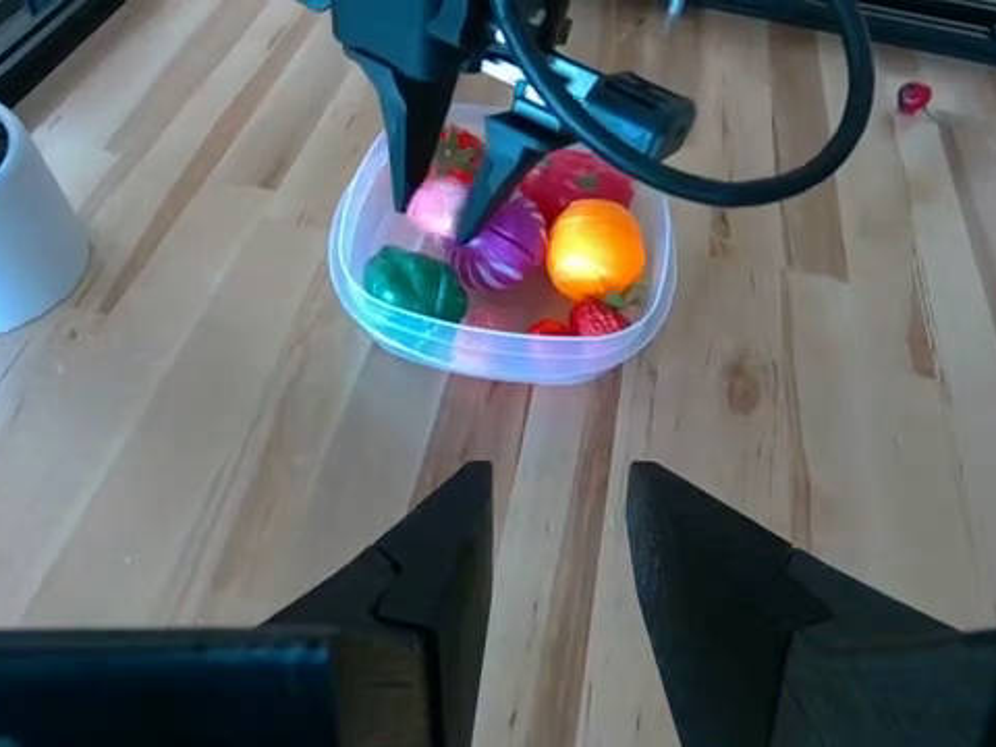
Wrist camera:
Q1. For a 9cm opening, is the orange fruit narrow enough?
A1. yes

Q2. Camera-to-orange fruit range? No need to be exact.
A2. 33cm

